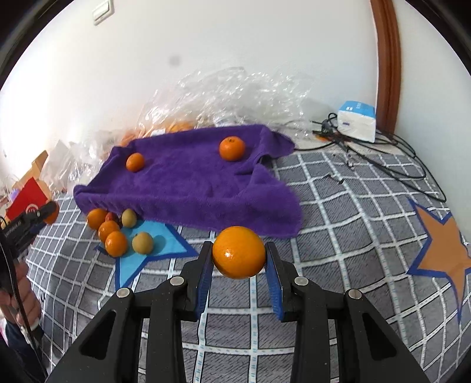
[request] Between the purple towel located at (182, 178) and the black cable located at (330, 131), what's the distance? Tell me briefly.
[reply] Best guess: 11.6 inches.
